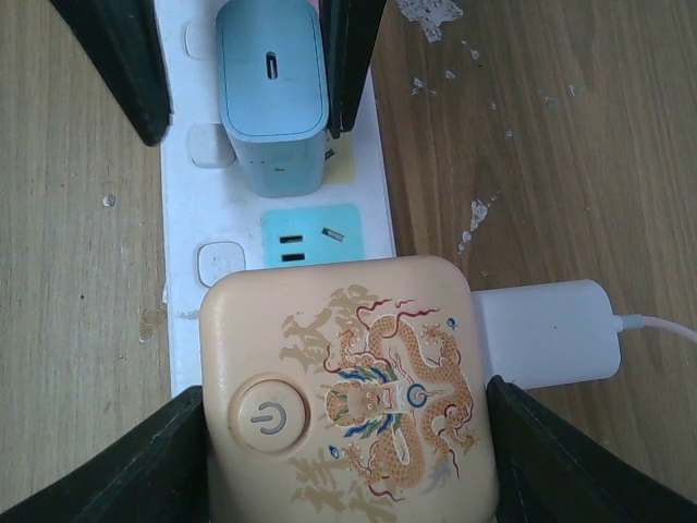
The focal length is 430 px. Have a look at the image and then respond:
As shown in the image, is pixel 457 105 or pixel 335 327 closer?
pixel 335 327

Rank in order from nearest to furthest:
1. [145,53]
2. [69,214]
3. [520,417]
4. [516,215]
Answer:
1. [520,417]
2. [145,53]
3. [69,214]
4. [516,215]

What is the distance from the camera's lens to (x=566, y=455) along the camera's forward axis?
0.207 feet

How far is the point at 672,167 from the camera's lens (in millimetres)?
204

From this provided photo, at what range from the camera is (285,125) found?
10.7 cm

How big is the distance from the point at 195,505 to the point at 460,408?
5.2cm

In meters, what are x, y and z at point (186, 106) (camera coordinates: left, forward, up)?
(0.057, 0.148, 0.055)

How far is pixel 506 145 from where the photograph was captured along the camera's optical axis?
0.195 meters

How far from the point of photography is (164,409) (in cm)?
7.8

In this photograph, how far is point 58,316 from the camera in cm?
15.9

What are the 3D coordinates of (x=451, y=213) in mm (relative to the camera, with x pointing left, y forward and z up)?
(-44, 186, 22)

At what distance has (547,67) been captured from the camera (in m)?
0.206

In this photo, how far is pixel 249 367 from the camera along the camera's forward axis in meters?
0.079

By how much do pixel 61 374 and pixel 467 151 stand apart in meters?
0.187

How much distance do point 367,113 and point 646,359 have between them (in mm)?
159

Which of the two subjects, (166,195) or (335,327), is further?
(166,195)

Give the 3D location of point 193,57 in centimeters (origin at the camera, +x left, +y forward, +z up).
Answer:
(5.6, 15.2, 7.4)

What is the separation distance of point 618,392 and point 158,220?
205mm

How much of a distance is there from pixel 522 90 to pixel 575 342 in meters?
0.142

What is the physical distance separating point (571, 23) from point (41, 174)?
0.829ft

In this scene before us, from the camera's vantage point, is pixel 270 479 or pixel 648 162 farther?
pixel 648 162

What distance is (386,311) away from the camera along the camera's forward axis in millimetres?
84

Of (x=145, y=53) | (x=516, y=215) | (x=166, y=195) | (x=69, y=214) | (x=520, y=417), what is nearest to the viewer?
(x=520, y=417)
